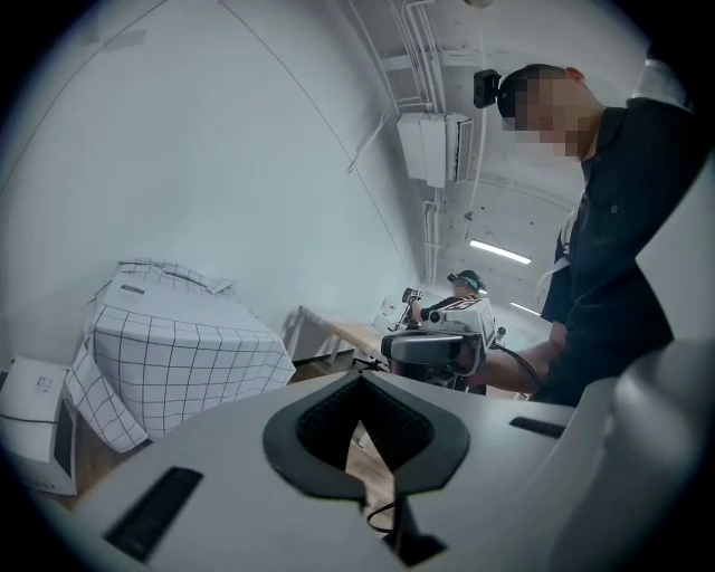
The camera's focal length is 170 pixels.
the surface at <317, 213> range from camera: 1.34m
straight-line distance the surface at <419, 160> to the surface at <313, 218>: 1.59m
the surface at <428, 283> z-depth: 6.16m
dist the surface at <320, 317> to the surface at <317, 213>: 0.87m
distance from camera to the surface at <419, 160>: 1.73m
